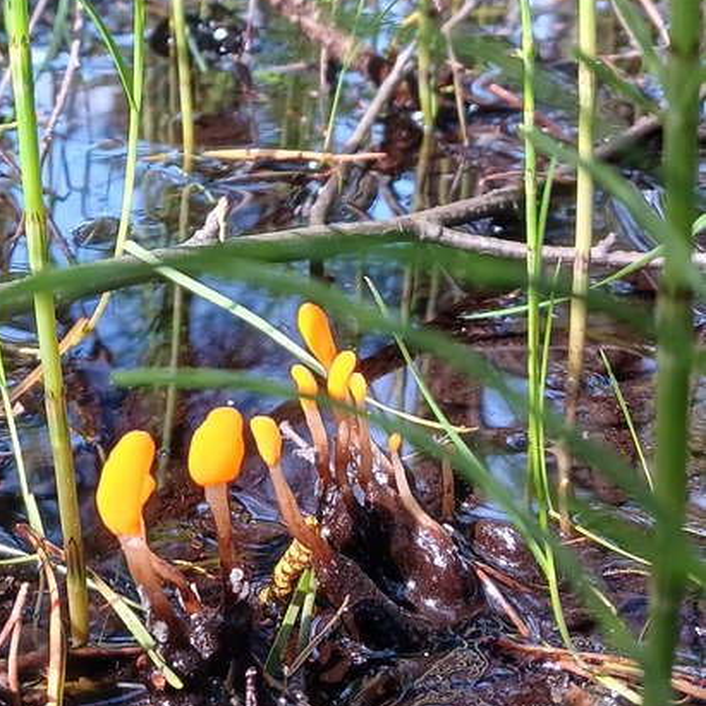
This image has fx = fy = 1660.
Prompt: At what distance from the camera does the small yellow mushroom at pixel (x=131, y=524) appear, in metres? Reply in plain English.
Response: The camera depth at the small yellow mushroom at pixel (x=131, y=524) is 0.266 m.

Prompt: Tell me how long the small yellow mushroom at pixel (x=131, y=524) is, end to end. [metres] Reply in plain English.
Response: Measured end to end, the small yellow mushroom at pixel (x=131, y=524) is approximately 0.033 m.

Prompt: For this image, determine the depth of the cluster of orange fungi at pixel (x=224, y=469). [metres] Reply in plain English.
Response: Judging by eye, the cluster of orange fungi at pixel (x=224, y=469) is 0.269 m from the camera.

